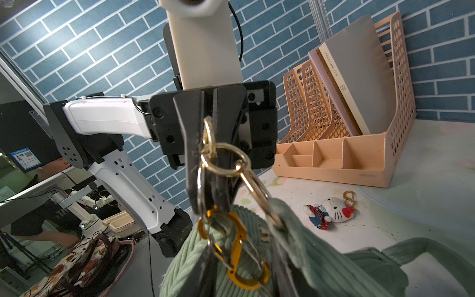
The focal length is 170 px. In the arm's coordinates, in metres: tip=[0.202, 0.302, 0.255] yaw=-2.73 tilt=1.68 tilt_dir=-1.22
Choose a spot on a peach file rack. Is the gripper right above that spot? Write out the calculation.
Peach file rack: at (357, 160)
Going straight down, the gripper lands at: (240, 249)
Gap right in the image ≈ 0.226 m
Gap up in the image ≈ 0.316 m
Image right, in the arm's axes = (cos(yaw), sin(yaw)) = (cos(-2.73), sin(-2.73)) = (-0.916, -0.400)
Image up, in the arm's axes = (-sin(yaw), cos(yaw)) = (0.400, -0.916)
Move = gap right × image right + gap up × image up = 0.226 × (-0.916, -0.400) + 0.316 × (0.400, -0.916) = (-0.081, -0.380) m
New position = tip + move = (0.202, 0.302) + (-0.081, -0.380) = (0.121, -0.078) m
Length of the move = √((-0.081)² + (-0.380)²) = 0.389 m
Lined up (within 0.02 m)? 0.389 ≥ 0.02, so no
